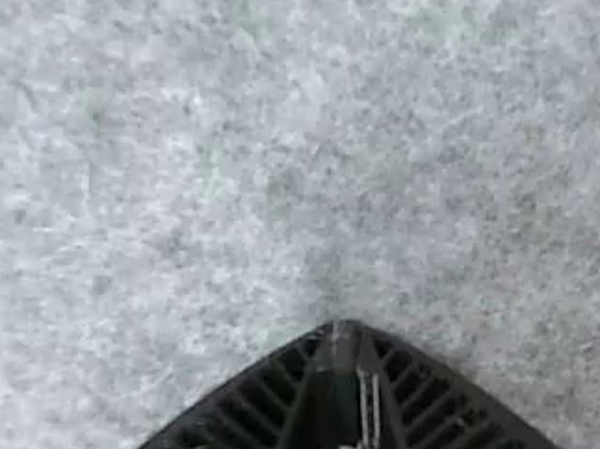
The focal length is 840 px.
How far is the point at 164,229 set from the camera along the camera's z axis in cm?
11.9

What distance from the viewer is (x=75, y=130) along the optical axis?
0.117 m

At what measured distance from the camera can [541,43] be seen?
0.361 ft

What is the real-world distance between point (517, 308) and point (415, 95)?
0.111ft

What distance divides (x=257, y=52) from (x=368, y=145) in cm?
1.9

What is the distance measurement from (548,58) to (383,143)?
2.5 cm

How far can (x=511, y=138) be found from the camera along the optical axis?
0.371 feet

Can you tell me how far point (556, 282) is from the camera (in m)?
0.117

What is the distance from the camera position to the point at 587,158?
0.370 feet

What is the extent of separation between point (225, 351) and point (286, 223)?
0.068ft

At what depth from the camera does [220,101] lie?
0.115 m

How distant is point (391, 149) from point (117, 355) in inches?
1.91

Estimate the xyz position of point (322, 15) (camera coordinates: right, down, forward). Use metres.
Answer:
(0.003, -0.028, 0.111)

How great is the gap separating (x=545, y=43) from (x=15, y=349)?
0.085 metres

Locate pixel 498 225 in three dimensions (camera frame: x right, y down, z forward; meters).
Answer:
(0.028, 0.000, 0.116)

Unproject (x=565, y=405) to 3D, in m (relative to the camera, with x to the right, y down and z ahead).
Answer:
(0.039, 0.026, 0.121)

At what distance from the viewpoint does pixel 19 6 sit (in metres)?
0.114

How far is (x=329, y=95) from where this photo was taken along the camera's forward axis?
11.4 cm
